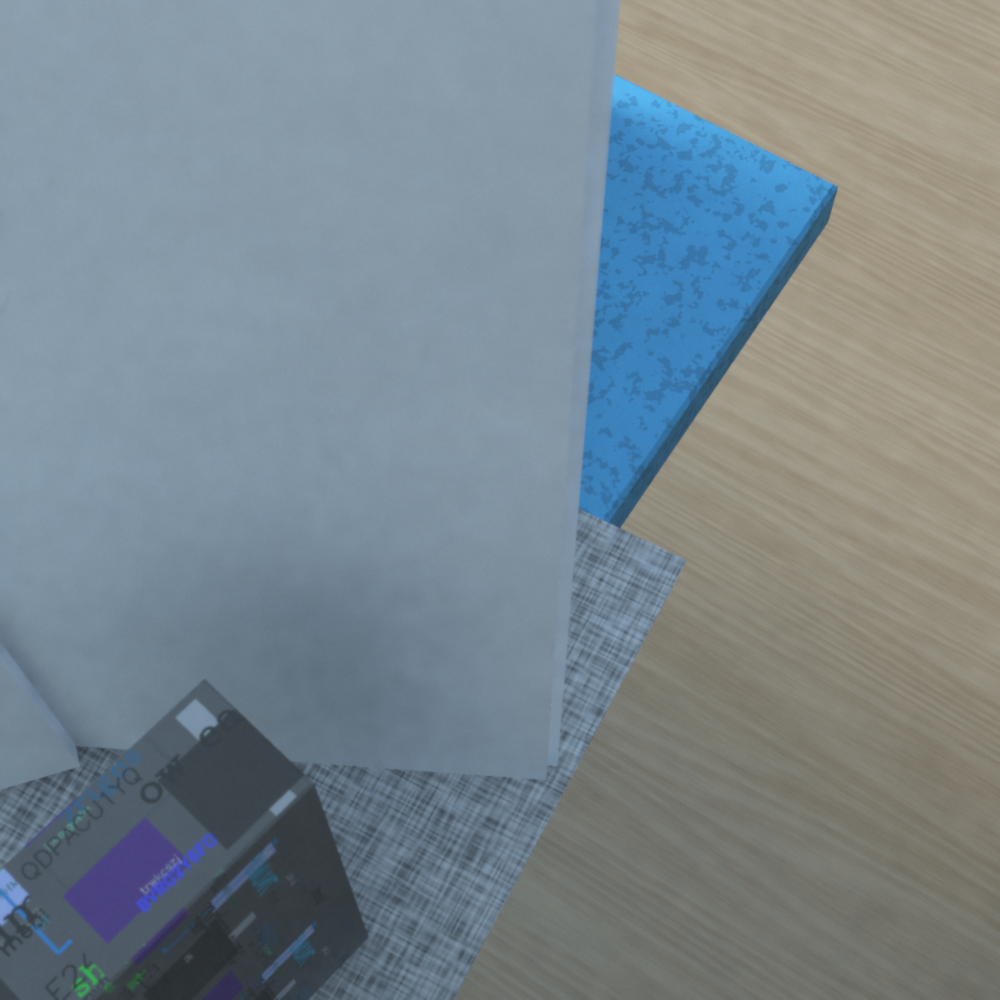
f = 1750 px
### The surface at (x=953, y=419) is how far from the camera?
137.0 cm

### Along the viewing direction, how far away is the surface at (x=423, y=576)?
45.3 cm

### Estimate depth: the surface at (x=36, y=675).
55.0 cm

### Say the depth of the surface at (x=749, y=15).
154.5 cm

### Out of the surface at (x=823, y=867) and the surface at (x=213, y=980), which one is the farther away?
the surface at (x=823, y=867)

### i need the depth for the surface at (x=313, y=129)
28.7 cm

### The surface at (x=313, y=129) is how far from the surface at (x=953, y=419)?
115.0 cm

